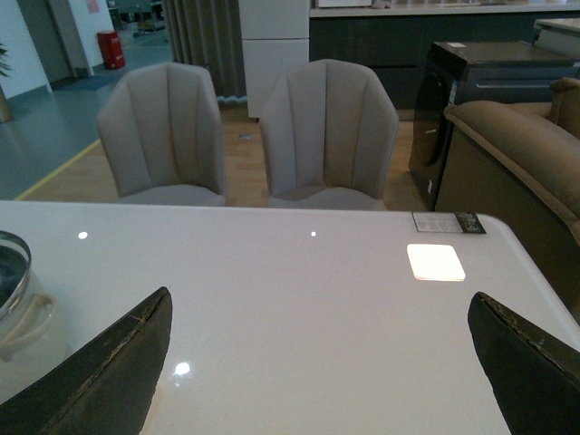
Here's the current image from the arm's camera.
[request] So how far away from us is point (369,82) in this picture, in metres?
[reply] Approx. 1.120 metres.
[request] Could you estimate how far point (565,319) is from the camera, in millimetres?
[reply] Approx. 557 millimetres.
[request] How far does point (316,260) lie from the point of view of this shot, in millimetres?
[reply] Approx. 676 millimetres.
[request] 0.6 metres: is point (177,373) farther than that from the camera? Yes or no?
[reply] No.
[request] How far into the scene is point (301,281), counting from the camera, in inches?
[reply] Approx. 24.8 inches.
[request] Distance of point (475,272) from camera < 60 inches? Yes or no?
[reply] Yes.
